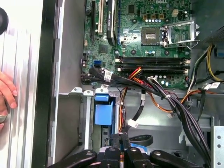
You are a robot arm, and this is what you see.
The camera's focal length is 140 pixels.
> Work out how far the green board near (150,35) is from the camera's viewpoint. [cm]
around 31.7 cm
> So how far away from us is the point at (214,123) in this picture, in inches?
around 8.4 in
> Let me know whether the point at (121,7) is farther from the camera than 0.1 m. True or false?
true
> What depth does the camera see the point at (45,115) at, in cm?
around 17.1 cm
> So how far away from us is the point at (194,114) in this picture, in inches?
around 10.0 in
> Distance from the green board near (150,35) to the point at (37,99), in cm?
around 26.8 cm
